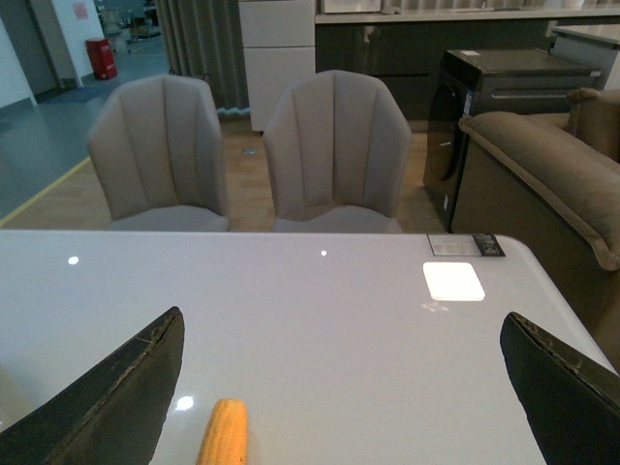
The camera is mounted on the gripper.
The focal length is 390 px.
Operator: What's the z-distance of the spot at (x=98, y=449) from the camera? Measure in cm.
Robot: 6.6 centimetres
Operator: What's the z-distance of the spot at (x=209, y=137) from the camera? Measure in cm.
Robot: 110.8 centimetres
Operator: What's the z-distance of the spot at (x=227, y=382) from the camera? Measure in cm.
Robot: 48.9 centimetres
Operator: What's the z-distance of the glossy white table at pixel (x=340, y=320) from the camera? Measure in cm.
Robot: 59.3 centimetres
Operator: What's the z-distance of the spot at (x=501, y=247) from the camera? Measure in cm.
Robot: 75.1 centimetres
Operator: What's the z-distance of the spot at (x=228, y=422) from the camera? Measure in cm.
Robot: 38.7 centimetres
